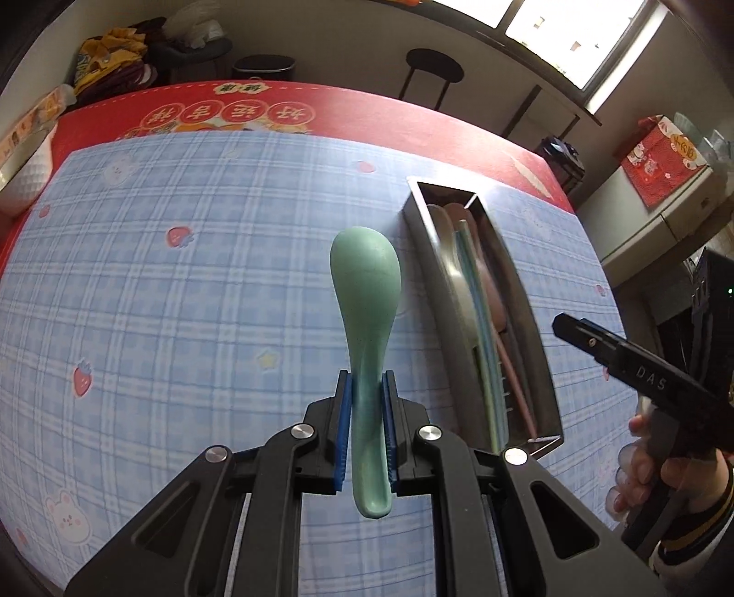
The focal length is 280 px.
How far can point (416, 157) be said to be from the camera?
1.168 ft

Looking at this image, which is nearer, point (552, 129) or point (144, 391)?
point (144, 391)

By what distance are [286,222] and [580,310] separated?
15.93 inches

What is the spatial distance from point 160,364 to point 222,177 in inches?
7.91

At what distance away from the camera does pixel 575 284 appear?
0.348 meters

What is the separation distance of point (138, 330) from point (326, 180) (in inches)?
9.38

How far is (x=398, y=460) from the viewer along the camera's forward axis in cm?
7.1

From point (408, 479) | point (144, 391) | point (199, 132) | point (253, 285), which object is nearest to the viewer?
point (408, 479)

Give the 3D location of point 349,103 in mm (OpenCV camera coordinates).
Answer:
(-25, -342, 389)

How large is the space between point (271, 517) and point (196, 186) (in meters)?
0.303

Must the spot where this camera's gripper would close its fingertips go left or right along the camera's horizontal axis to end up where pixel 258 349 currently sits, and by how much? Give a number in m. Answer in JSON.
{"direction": "left", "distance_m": 0.077}

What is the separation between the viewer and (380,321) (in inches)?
4.59

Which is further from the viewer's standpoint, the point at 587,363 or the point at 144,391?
the point at 587,363

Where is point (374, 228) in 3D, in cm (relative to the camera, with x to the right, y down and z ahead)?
(0.9, -7.6, 27.4)

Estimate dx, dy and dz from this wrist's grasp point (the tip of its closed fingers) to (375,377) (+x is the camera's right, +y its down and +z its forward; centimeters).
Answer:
(0.5, -0.5, -1.5)

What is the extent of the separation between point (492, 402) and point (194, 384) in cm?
24.3

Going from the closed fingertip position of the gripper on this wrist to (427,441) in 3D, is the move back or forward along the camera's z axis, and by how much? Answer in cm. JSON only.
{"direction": "back", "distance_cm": 5.6}

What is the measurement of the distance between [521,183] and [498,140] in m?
0.154

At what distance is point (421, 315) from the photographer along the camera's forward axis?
0.246m

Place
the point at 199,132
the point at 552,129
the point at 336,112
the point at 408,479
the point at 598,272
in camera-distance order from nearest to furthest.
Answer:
the point at 408,479 → the point at 199,132 → the point at 336,112 → the point at 598,272 → the point at 552,129

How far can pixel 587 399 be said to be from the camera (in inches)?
10.34

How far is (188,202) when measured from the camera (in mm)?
230

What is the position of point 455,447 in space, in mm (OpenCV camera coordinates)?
(26, 41, 71)

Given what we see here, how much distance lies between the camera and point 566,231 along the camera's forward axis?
16.15 inches

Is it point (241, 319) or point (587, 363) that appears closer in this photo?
point (241, 319)

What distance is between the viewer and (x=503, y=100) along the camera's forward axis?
0.970 m

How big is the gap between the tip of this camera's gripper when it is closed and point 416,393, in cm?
9.9
